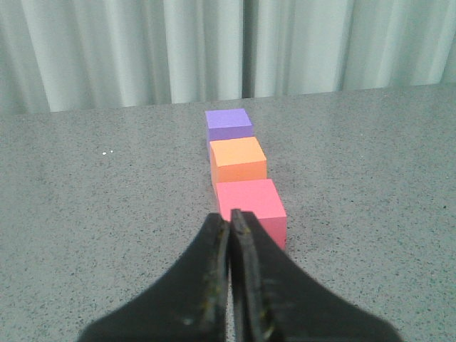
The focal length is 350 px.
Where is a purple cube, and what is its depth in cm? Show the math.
Pixel: (226, 124)
Opposite edges: (208, 128), (251, 124)
Size in the image = sqrt((251 - 208)**2 + (128 - 124)**2) = 43 px
Real size ~ 6.2 cm
Distance = focal length * real size / size in the image = 350 * 6.2 / 43 = 50.5 cm
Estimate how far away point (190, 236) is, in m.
0.393
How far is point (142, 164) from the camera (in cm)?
51.2
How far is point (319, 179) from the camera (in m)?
0.478
